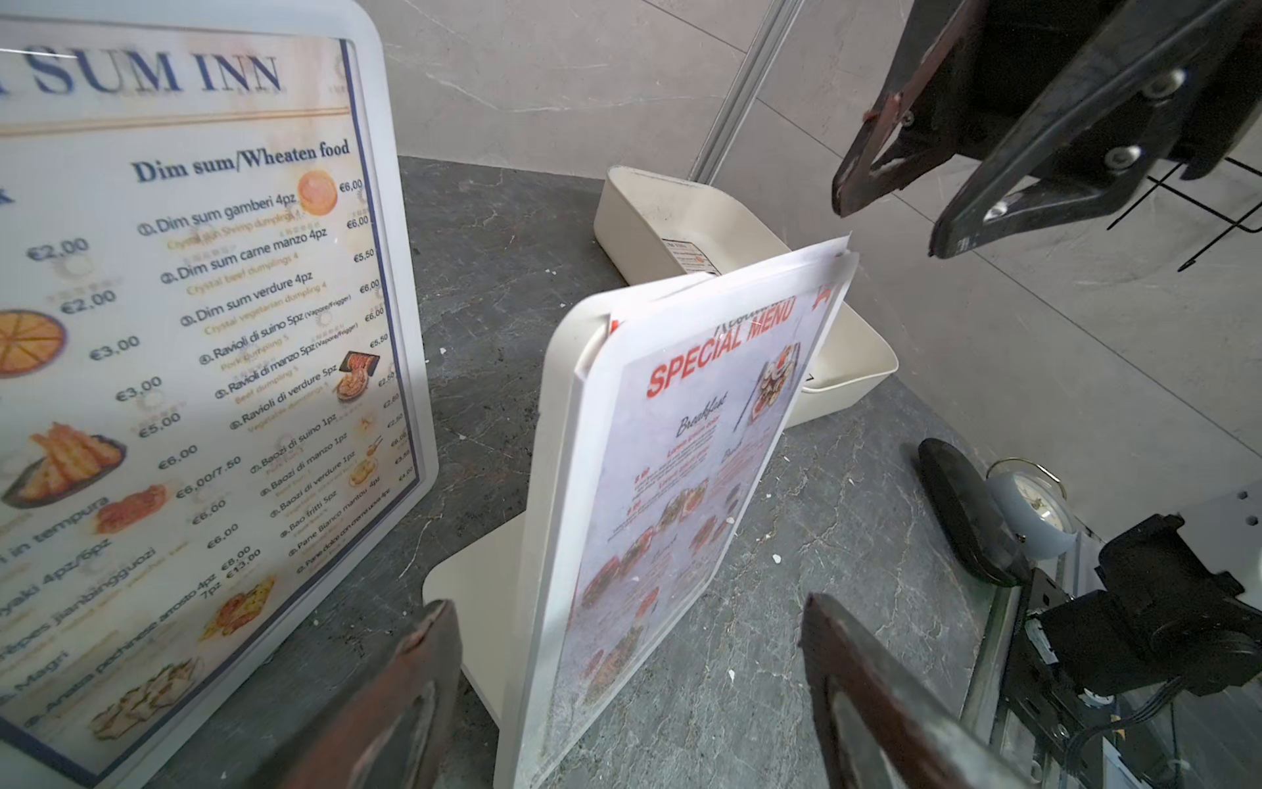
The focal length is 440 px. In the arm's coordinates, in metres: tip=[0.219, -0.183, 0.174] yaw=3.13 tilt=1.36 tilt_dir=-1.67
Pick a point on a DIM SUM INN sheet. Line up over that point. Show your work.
DIM SUM INN sheet: at (707, 392)
Where the gripper would land: (532, 741)
Error right in the image ≈ 0.018 m
Error up in the image ≈ 0.059 m
Image right, in the arm's axes = (cos(yaw), sin(yaw)) = (cos(3.13), sin(3.13)) = (-1.000, 0.012)
Image up, in the arm's axes = (-sin(yaw), cos(yaw)) = (-0.012, -1.000)
Move = error right × image right + error up × image up = 0.018 × (-1.000, 0.012) + 0.059 × (-0.012, -1.000) = (-0.019, -0.059) m
Goal = tip + move = (0.219, -0.183) + (-0.019, -0.059) = (0.200, -0.242) m
Distance to move = √((-0.019)² + (-0.059)²) = 0.062 m
Lined up before moving (within 0.02 m)? 0.062 ≥ 0.02, so no
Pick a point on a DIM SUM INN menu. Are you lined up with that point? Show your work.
DIM SUM INN menu: at (208, 453)
Where the gripper would land: (532, 741)
Error right in the image ≈ -0.124 m
Error up in the image ≈ 0.055 m
Image right, in the arm's axes = (cos(yaw), sin(yaw)) = (cos(3.13), sin(3.13)) = (-1.000, 0.012)
Image up, in the arm's axes = (-sin(yaw), cos(yaw)) = (-0.012, -1.000)
Move = error right × image right + error up × image up = -0.124 × (-1.000, 0.012) + 0.055 × (-0.012, -1.000) = (0.123, -0.056) m
Goal = tip + move = (0.219, -0.183) + (0.123, -0.056) = (0.342, -0.239) m
Distance to move = √(0.123² + (-0.056)²) = 0.135 m
Lined up (within 0.02 m)? 0.135 ≥ 0.02, so no
